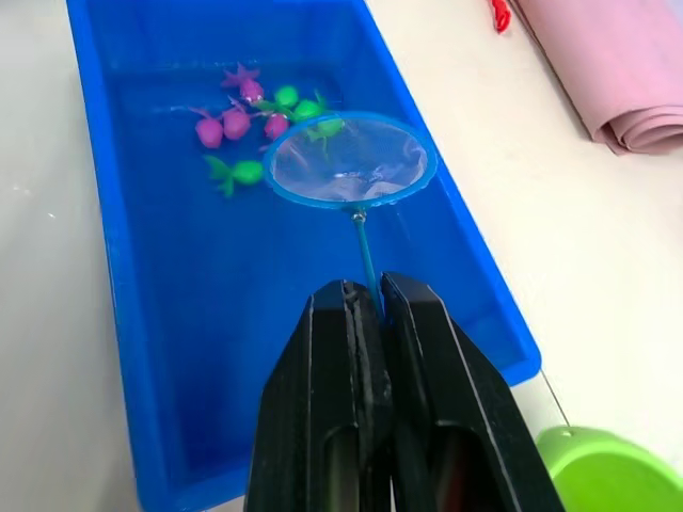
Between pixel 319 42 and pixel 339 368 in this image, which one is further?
pixel 319 42

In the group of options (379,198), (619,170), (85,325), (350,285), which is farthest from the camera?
(619,170)

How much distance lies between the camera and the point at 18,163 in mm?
274

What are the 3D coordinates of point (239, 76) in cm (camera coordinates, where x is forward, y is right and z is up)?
(31.0, -7.6, 13.1)

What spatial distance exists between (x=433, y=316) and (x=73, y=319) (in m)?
0.25

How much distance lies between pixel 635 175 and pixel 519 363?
0.34 m

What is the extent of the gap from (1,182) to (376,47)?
0.27m

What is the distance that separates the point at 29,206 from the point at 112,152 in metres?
0.12

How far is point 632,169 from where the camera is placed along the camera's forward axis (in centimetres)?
44.1

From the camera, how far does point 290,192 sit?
0.576ft

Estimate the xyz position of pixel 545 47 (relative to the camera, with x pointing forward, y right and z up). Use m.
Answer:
(0.494, 0.244, 0.244)

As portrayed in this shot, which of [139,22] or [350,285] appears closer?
[350,285]

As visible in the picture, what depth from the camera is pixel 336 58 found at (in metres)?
0.33

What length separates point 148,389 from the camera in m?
0.16

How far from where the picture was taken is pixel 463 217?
251mm

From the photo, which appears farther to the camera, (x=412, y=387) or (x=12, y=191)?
(x=12, y=191)

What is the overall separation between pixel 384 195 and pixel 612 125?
415 mm

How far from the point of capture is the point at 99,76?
21.4 centimetres

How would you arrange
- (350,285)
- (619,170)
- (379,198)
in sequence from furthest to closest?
(619,170)
(379,198)
(350,285)

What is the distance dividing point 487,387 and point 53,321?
0.27m

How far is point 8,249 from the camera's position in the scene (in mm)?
252

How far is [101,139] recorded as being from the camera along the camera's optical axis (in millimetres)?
199

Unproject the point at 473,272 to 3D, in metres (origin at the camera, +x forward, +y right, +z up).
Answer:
(0.248, 0.078, -0.013)
